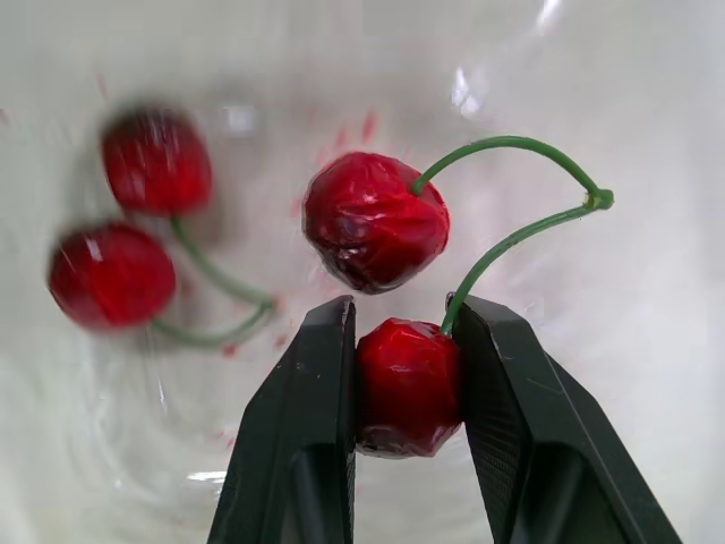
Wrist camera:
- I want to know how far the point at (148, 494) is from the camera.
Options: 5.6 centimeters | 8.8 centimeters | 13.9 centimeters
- 13.9 centimeters
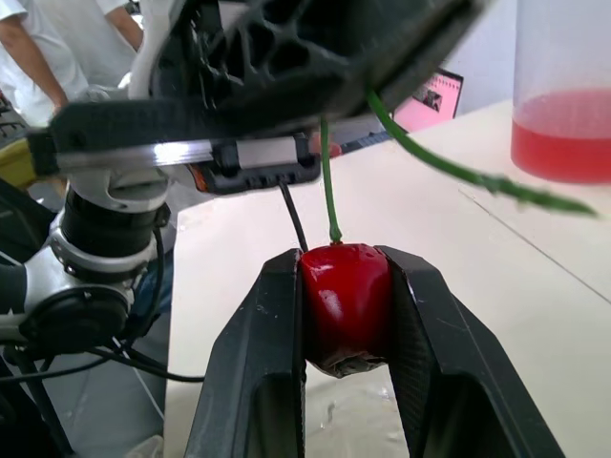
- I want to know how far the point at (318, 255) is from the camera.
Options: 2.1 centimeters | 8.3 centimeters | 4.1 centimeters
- 8.3 centimeters
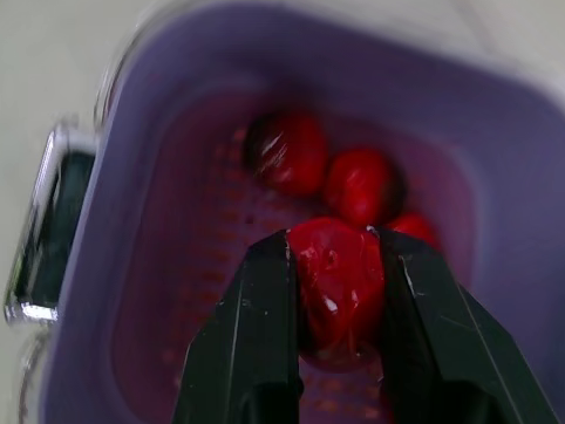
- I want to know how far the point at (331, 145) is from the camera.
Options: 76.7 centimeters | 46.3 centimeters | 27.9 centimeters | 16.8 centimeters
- 16.8 centimeters
